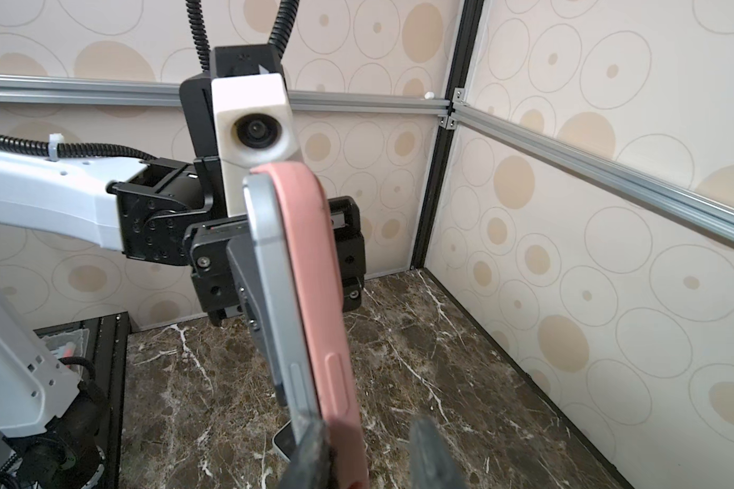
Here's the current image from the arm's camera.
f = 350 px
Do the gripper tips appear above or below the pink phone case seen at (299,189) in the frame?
Below.
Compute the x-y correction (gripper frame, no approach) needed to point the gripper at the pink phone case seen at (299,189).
16 mm to the left and 59 mm up.
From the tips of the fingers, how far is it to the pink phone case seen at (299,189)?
~64 mm.
